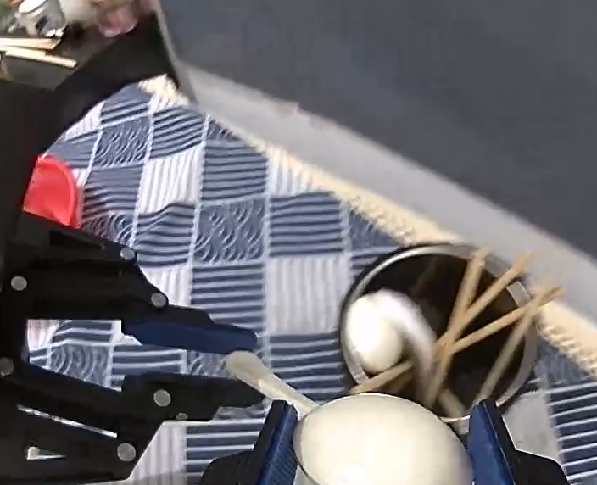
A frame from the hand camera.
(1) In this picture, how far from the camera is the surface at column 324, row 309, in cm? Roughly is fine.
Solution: About 44cm from the camera.
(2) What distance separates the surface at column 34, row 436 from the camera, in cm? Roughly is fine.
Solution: Somewhere near 15cm.
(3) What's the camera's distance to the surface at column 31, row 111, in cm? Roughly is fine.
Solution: Estimated at 14cm.
